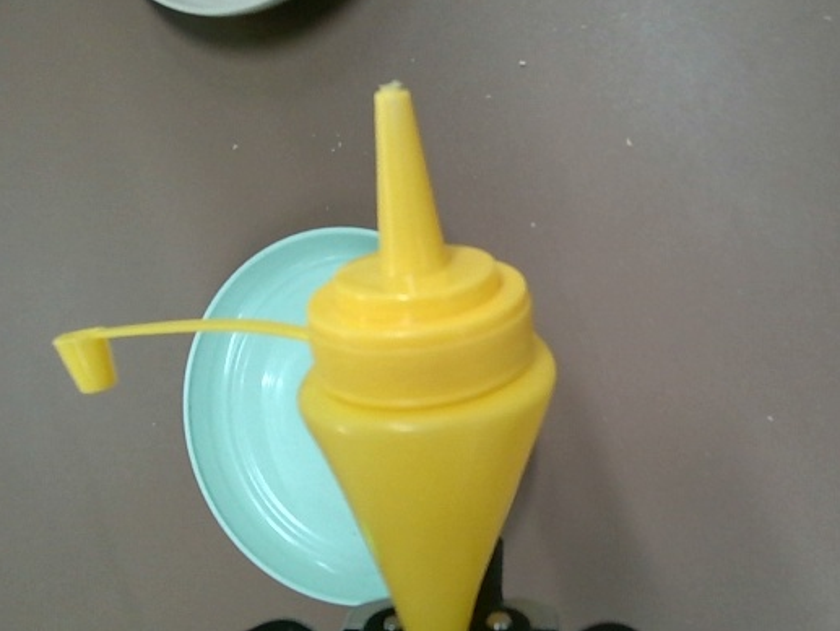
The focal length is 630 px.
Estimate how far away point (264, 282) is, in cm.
34.6
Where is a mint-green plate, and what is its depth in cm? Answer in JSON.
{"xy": [270, 490], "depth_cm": 36.2}
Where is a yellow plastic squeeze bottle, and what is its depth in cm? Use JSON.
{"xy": [426, 394], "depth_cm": 9.7}
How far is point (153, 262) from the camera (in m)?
0.388
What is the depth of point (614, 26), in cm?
30.6
